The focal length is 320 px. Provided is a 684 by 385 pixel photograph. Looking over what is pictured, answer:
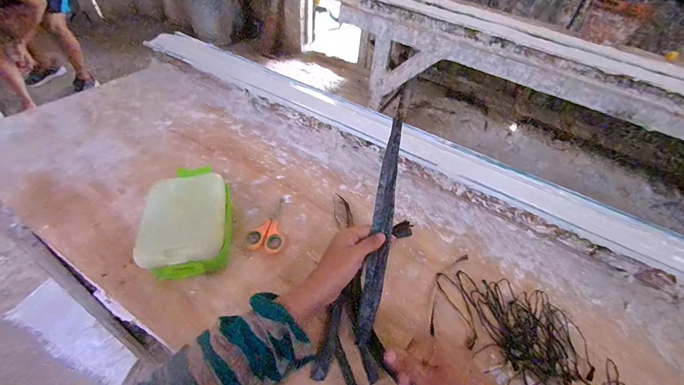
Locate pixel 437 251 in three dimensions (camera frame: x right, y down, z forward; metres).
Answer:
(0.161, 0.099, 0.539)

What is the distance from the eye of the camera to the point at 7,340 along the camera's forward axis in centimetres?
109.6

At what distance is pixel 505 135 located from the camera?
91.96 inches

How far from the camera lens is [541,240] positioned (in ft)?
1.904

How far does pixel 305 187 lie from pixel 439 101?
2.172 m

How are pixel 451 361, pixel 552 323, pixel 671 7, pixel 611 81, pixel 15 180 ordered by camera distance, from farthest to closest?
pixel 671 7, pixel 611 81, pixel 15 180, pixel 552 323, pixel 451 361

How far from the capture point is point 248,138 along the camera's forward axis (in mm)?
714

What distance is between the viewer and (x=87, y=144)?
0.662m

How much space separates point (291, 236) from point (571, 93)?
1.188 meters

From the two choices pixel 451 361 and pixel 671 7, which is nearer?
pixel 451 361

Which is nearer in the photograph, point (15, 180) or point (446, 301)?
point (446, 301)

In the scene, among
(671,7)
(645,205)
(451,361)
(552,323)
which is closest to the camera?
(451,361)

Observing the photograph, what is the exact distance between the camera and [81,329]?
1.138 meters

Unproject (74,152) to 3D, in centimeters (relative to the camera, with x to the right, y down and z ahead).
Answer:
(-53.6, -8.1, 64.0)

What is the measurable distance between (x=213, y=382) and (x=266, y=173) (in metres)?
0.400

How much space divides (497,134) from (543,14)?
78.5 centimetres

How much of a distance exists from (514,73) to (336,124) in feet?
2.974

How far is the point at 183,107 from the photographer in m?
0.787

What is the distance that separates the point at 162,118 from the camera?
739 mm

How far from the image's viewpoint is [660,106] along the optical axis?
1.079 metres

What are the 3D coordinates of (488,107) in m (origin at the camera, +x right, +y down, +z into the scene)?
(1.078, -0.622, 2.354)

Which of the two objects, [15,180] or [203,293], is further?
[15,180]

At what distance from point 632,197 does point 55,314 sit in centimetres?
302.0
